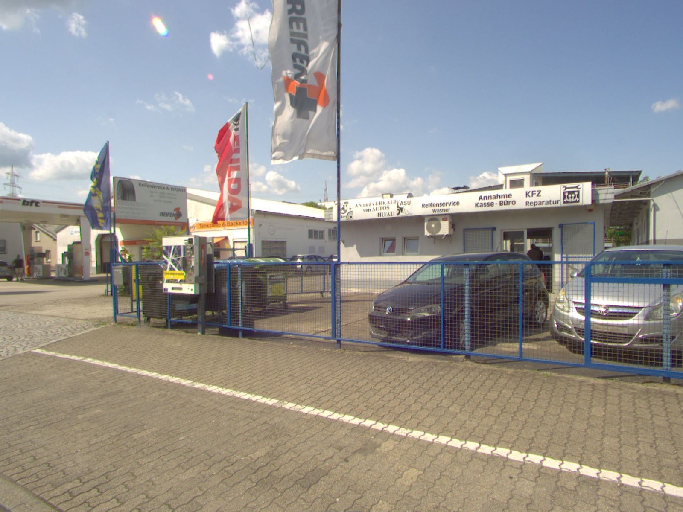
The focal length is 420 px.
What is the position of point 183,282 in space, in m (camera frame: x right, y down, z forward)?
(-2.91, 0.47, 7.81)

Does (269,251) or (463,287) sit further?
(269,251)

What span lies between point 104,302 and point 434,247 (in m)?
11.6

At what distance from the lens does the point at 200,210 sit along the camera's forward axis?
3348 centimetres

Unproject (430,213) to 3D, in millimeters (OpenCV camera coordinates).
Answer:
(3130, -1435, 14557)

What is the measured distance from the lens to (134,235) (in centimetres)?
3854

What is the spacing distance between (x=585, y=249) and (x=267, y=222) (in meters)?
22.8

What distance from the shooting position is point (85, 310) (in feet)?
39.3

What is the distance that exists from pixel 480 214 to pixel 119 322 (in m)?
11.2

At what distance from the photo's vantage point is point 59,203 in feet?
88.5

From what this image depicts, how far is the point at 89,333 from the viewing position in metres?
8.21

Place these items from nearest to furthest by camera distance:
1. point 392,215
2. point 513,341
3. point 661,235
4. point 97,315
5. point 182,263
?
point 513,341
point 182,263
point 97,315
point 392,215
point 661,235

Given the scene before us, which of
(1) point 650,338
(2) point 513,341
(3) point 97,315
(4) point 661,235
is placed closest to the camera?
(1) point 650,338

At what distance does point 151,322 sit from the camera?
394 inches

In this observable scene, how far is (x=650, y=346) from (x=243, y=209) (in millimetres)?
11185

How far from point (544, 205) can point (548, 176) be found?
66.0 meters

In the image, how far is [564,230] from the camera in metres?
12.9

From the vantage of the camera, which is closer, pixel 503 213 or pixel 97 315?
pixel 97 315

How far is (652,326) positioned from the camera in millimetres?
4818

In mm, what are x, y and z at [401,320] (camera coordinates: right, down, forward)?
(839, 861, 5749)

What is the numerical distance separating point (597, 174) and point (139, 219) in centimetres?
7408

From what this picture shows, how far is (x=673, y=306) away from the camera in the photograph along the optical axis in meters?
4.10

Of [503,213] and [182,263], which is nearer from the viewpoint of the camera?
[182,263]
